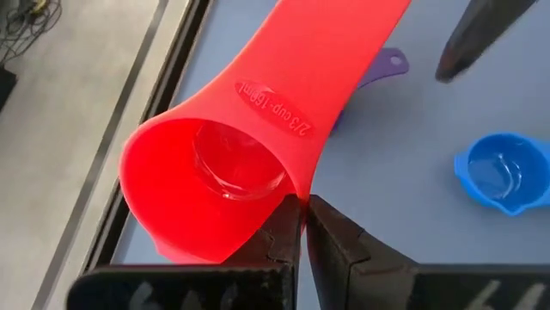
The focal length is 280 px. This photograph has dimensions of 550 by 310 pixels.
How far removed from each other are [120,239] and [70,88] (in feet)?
6.539

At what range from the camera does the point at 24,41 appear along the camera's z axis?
213.7 cm

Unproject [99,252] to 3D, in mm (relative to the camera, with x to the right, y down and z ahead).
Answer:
(-205, 109, 318)

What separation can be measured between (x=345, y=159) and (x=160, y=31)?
187.3cm

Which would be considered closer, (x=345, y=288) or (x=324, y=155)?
(x=345, y=288)

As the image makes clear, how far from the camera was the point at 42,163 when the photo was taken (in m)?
1.691

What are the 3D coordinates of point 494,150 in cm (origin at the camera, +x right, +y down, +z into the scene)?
(18.3, -0.6, 23.3)

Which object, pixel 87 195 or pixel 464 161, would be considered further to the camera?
pixel 87 195

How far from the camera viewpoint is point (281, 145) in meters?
0.092

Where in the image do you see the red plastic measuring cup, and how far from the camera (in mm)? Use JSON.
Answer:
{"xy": [249, 147], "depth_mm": 136}

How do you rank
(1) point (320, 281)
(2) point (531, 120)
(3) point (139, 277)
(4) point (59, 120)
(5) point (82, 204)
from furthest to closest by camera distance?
(4) point (59, 120) > (5) point (82, 204) > (2) point (531, 120) > (1) point (320, 281) > (3) point (139, 277)

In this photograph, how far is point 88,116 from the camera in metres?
1.707

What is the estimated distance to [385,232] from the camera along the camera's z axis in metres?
0.251

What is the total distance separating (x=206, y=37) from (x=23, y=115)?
221.1cm

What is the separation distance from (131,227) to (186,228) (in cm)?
24.1

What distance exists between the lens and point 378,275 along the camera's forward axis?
0.047m

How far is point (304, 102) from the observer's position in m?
0.089

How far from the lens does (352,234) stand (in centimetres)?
7.2
